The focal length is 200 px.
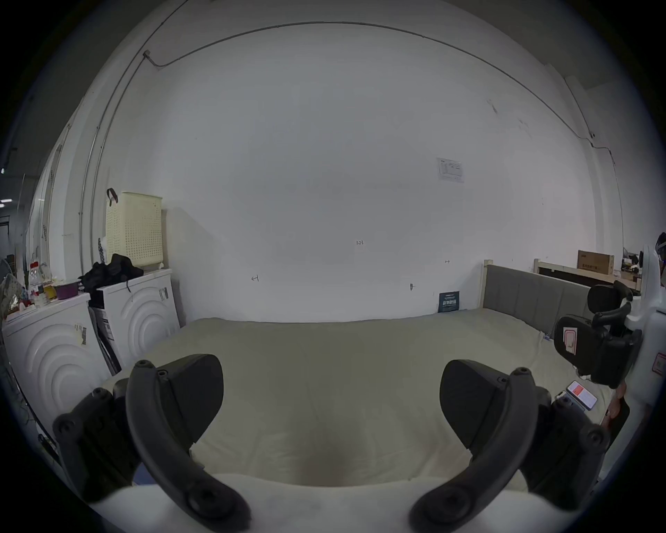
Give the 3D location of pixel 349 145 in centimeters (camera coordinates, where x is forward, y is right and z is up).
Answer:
(105.2, 9.7, 74.0)

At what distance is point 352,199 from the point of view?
3.612 ft

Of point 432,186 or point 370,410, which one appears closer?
point 370,410

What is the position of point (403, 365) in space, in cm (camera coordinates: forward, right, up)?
(65.9, 26.5, -37.4)

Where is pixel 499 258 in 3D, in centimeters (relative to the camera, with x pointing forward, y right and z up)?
(119.9, 131.3, 6.9)

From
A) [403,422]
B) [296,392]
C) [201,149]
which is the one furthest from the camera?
[201,149]

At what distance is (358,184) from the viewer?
1.091m

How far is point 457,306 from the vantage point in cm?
121.8

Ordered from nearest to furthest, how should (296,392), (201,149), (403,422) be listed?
(403,422) < (296,392) < (201,149)

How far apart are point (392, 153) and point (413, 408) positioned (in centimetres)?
128.9

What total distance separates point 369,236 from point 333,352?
0.675m

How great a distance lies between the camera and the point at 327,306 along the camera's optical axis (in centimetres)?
118.1

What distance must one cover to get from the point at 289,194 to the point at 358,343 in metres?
0.888

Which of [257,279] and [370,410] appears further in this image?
[257,279]

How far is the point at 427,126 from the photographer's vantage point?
1.043 m

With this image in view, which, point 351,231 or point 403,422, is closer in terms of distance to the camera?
point 403,422

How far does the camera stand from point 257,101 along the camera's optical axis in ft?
3.174

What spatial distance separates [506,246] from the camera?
118.8 cm

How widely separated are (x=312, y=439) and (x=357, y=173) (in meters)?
1.231

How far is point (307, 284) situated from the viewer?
115.8 centimetres

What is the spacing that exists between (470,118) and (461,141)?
0.321 metres

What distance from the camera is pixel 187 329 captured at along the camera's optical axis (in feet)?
3.010

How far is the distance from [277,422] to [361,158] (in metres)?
1.303
